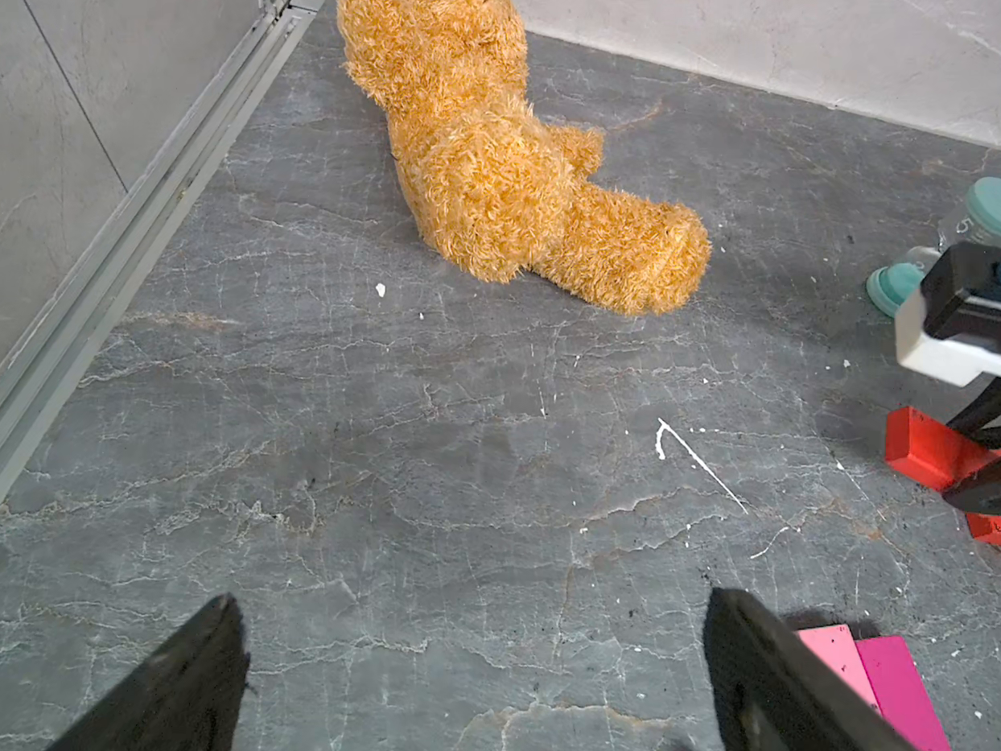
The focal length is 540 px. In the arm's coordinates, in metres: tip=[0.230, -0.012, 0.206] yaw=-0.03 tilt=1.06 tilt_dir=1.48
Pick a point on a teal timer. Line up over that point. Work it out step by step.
Teal timer: pixel (998, 216)
Where the gripper would land: (435, 682)
Offset right in the image ≈ 0.330 m
Offset up in the image ≈ 0.225 m
Image right, in the arm's axes = (cos(yaw), sin(yaw)) = (cos(-0.03), sin(-0.03)) = (1.000, -0.030)
Image up, in the arm's axes = (-sin(yaw), cos(yaw)) = (0.030, 1.000)
Move = offset right * image right + offset up * image up = 0.330 * (1.000, -0.030) + 0.225 * (0.030, 1.000) = (0.337, 0.215) m
New position = tip + move = (0.230, -0.012) + (0.337, 0.215) = (0.567, 0.203) m
Distance to move = sqrt(0.337^2 + 0.215^2) = 0.400 m
Lined up before moving (within 0.02 m)? 0.400 >= 0.02, so no
